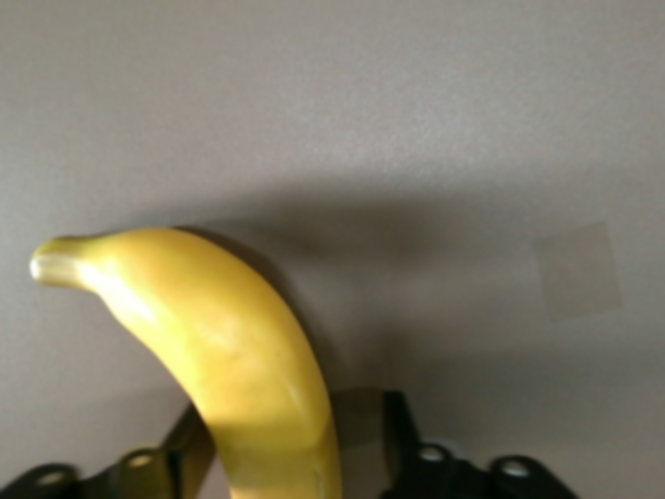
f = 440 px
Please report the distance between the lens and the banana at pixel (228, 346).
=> 0.125m
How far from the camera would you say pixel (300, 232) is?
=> 0.151m
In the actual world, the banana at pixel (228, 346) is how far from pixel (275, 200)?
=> 0.051m
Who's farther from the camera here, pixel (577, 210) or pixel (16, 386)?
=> pixel (16, 386)
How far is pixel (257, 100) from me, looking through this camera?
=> 0.144m
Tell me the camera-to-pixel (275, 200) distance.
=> 0.149m
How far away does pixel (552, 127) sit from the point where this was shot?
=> 0.136m
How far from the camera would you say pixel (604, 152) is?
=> 0.136m
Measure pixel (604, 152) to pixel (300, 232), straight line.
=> 0.099m
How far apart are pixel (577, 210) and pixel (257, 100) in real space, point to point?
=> 0.109m
